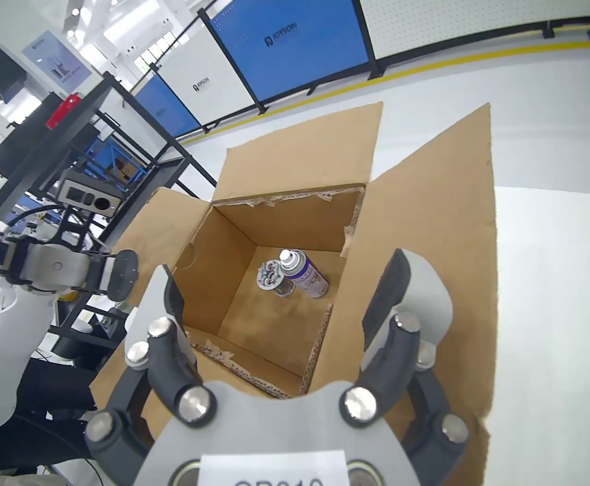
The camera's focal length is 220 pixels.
Question: Which is the more distant of the blue spray can at (304, 274) and the small round-lidded jar at (273, 276)?
[A] the blue spray can [B] the small round-lidded jar
Answer: [B] the small round-lidded jar

Question: Which is the more distant of pixel (174, 342) and pixel (68, 275)?
[A] pixel (174, 342) [B] pixel (68, 275)
Answer: [B] pixel (68, 275)

Question: Which is the more distant of pixel (459, 106) and pixel (436, 411)?
[A] pixel (459, 106) [B] pixel (436, 411)
Answer: [A] pixel (459, 106)

Question: Which is the more distant of pixel (232, 86) and pixel (401, 86)?
[A] pixel (401, 86) [B] pixel (232, 86)
Answer: [B] pixel (232, 86)

Question: camera to pixel (321, 21) distance pls
[A] 285.8 cm [B] 467.2 cm [C] 174.9 cm
Answer: [C] 174.9 cm

